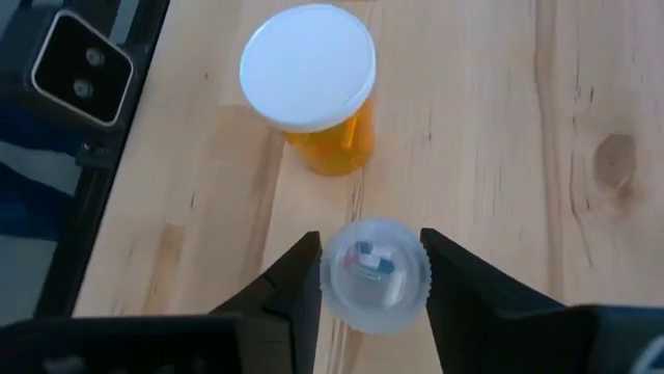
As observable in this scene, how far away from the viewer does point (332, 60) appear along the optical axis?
10.6 centimetres

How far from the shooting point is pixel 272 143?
17.4 cm

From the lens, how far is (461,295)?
0.071m

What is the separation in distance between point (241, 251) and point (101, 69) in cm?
11.8

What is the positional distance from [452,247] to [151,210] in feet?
0.510

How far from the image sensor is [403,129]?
0.544 ft

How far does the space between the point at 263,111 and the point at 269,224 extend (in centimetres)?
7.3

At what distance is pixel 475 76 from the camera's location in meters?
0.167

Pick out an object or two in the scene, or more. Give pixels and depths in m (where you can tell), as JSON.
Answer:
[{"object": "clear vial", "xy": [374, 274]}, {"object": "orange bottle", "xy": [316, 99], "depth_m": 0.104}]

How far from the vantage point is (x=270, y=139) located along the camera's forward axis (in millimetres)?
175

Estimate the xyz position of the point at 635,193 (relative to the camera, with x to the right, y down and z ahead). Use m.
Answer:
(0.128, 0.003, 0.143)

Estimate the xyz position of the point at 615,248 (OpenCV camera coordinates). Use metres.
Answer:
(0.117, 0.026, 0.140)

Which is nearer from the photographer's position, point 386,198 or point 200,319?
point 200,319

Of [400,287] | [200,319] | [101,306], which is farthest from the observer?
[101,306]

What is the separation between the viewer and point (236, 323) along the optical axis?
0.037m

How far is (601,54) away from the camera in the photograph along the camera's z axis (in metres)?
0.160

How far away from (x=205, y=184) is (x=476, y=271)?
0.469ft

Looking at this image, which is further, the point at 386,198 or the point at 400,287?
the point at 386,198
